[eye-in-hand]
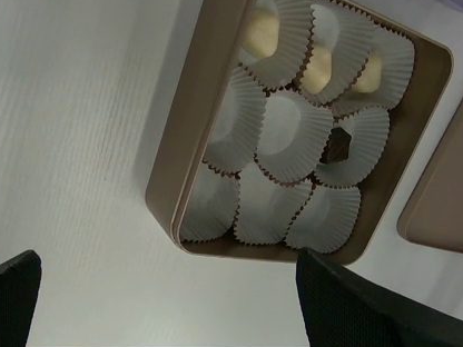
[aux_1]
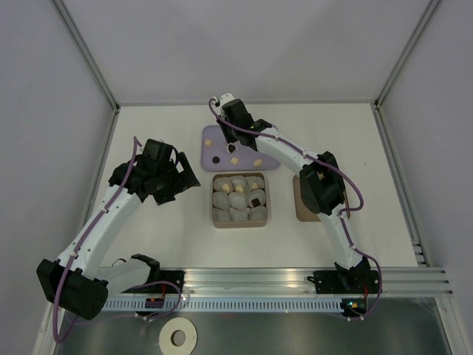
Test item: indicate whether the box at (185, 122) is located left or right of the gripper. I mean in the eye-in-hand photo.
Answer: right
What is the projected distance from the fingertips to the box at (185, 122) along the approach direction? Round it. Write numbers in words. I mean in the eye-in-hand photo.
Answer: fourteen centimetres
